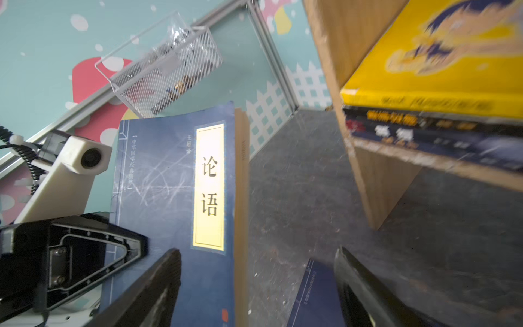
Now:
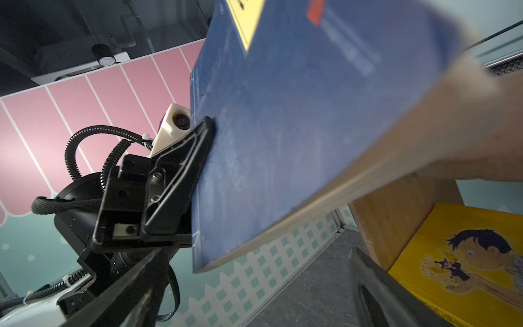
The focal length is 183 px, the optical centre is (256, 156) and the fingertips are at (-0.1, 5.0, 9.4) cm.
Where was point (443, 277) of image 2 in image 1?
[415, 64]
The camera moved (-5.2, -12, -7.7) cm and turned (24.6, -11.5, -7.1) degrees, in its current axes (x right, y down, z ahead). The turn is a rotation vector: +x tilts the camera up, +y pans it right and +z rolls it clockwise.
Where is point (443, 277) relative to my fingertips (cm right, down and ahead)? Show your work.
Match in image 1: (415, 64)
Lens distortion: small, but non-square pixels can throw off triangulation
Depth by eye ~ 20.8 cm
Right of the camera ~ 21.3 cm
Down from the camera ~ 12.9 cm
From the fingertips = (right, down, depth) - fingertips = (21.3, 12.9, 20.8) - (-0.1, 5.0, 9.4) = (21.4, 7.9, 11.4) cm
Is that point where the fingertips would close? no
